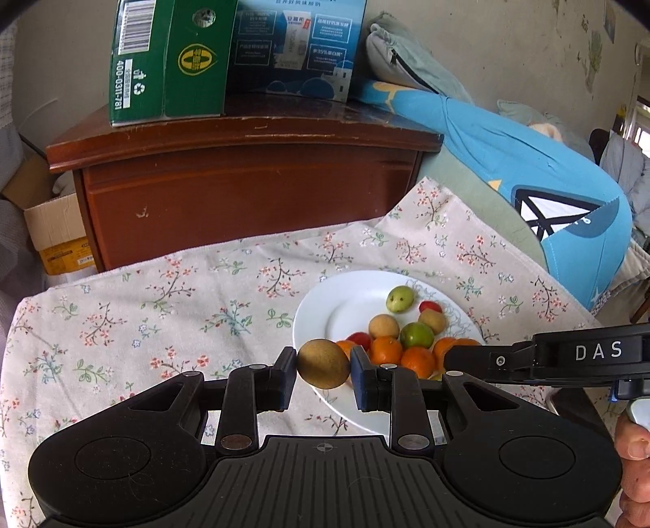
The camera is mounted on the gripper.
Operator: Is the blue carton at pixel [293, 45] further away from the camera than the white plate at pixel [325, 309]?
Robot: yes
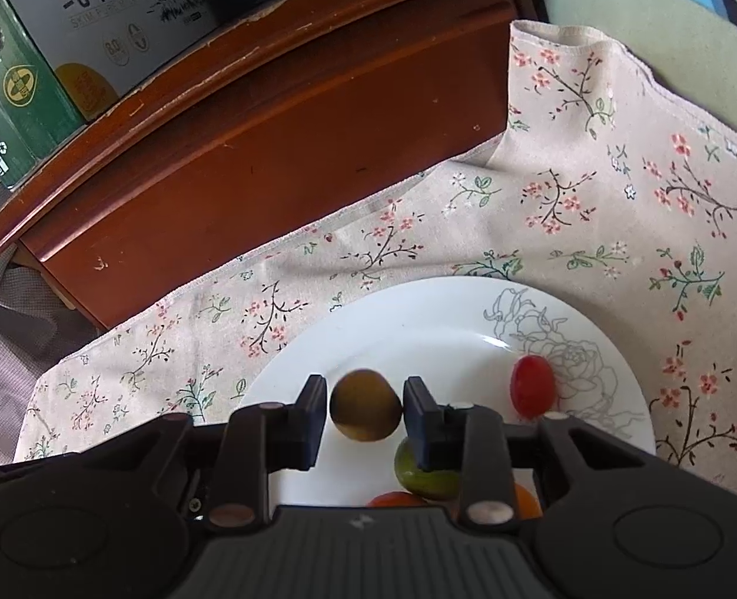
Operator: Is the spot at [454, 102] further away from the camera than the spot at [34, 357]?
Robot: no
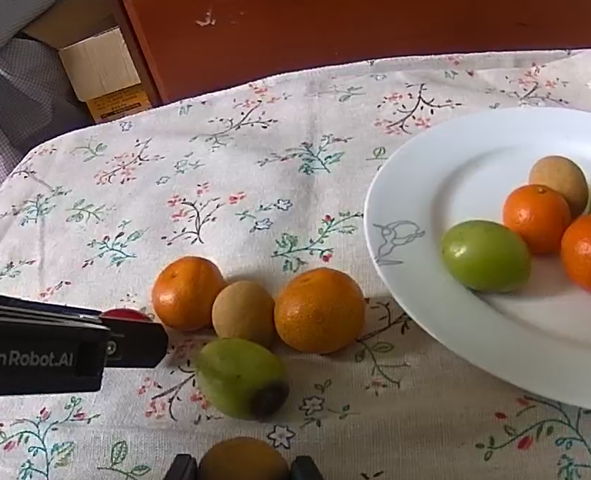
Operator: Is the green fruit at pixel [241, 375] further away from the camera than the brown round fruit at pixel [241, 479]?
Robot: yes
